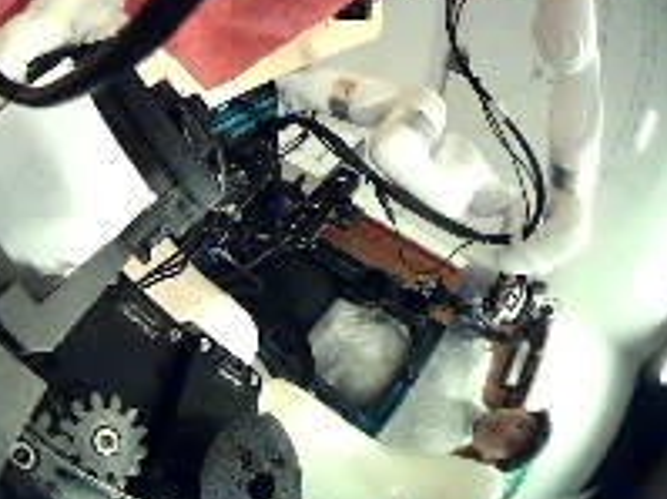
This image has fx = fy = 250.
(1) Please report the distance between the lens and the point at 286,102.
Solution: Roughly 47.9 centimetres.
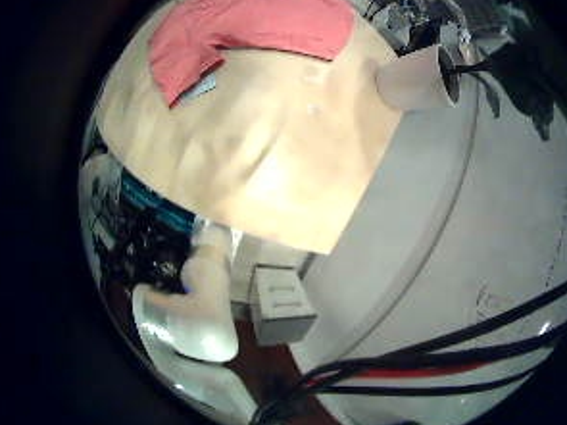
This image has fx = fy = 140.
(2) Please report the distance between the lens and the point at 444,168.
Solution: Roughly 39.7 centimetres.
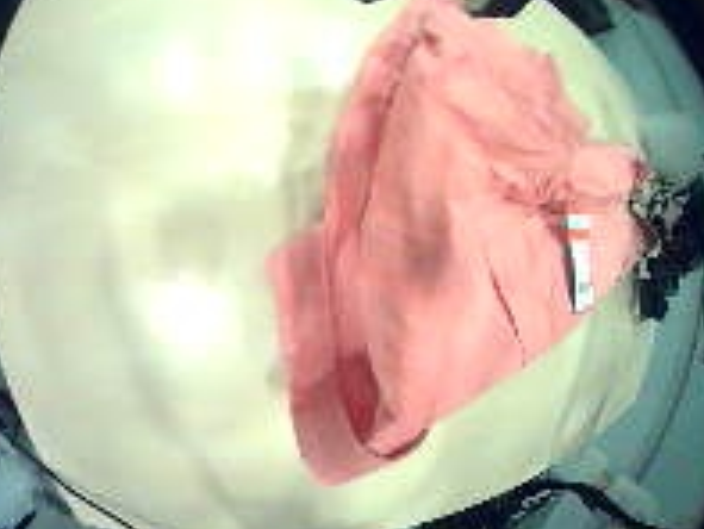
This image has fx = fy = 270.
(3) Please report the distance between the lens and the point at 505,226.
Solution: Roughly 20.5 centimetres.
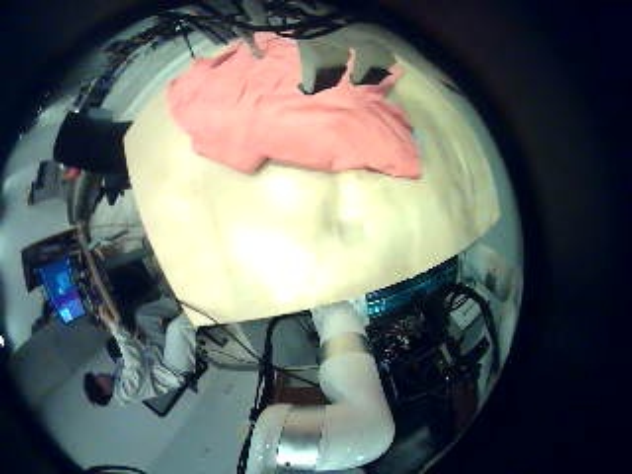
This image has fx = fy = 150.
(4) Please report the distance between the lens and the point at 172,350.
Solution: Roughly 77.7 centimetres.
